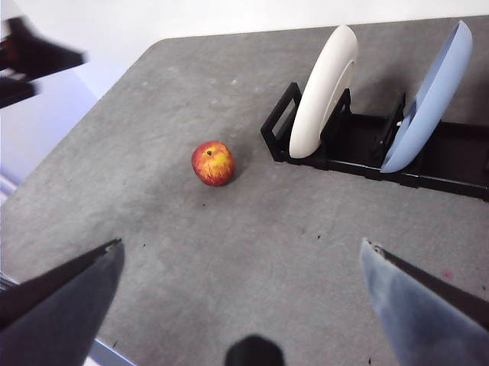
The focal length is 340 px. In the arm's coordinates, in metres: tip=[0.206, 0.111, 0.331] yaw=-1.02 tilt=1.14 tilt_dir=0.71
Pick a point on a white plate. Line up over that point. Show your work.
White plate: at (325, 91)
Going straight down, the gripper lands: below the picture
Gap right in the picture ≈ 0.048 m
Gap up in the picture ≈ 0.297 m
Picture right, in the arm's axes = (cos(yaw), sin(yaw)) = (cos(-1.02), sin(-1.02)) = (0.523, -0.852)
Picture up, in the arm's axes = (-sin(yaw), cos(yaw)) = (0.852, 0.523)
Move = gap right * picture right + gap up * picture up = 0.048 * (0.523, -0.852) + 0.297 * (0.852, 0.523) = (0.278, 0.114) m
New position = tip + move = (0.206, 0.111) + (0.278, 0.114) = (0.484, 0.225) m
Length of the move = sqrt(0.278^2 + 0.114^2) = 0.300 m
Already lined up (within 0.02 m)? 0.300 >= 0.02, so no
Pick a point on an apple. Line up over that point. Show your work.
Apple: at (212, 162)
Going straight down, the gripper lands: below the picture
Gap right in the picture ≈ -0.147 m
Gap up in the picture ≈ 0.337 m
Picture right, in the arm's axes = (cos(yaw), sin(yaw)) = (cos(-1.02), sin(-1.02)) = (0.523, -0.852)
Picture up, in the arm's axes = (-sin(yaw), cos(yaw)) = (0.852, 0.523)
Move = gap right * picture right + gap up * picture up = -0.147 * (0.523, -0.852) + 0.337 * (0.852, 0.523) = (0.210, 0.301) m
New position = tip + move = (0.206, 0.111) + (0.210, 0.301) = (0.416, 0.412) m
Length of the move = sqrt(0.210^2 + 0.301^2) = 0.367 m
Already lined up (within 0.02 m)? 0.367 >= 0.02, so no
